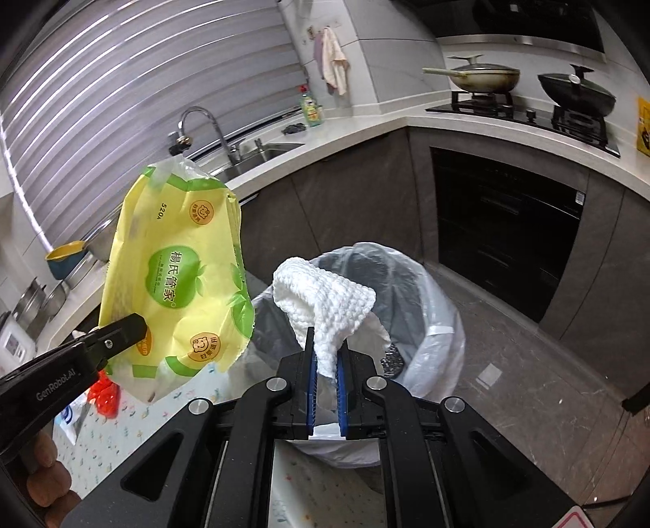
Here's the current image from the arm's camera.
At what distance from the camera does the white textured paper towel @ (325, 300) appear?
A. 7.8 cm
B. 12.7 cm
B. 12.7 cm
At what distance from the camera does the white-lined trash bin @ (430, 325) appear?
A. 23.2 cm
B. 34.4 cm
A. 23.2 cm
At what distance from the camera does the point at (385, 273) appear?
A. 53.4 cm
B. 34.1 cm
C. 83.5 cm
B. 34.1 cm
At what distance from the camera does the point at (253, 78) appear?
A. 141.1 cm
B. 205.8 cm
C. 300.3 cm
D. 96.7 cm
D. 96.7 cm
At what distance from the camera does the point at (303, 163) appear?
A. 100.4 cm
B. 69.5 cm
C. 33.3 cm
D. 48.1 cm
B. 69.5 cm
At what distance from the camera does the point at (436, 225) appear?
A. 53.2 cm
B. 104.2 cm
B. 104.2 cm
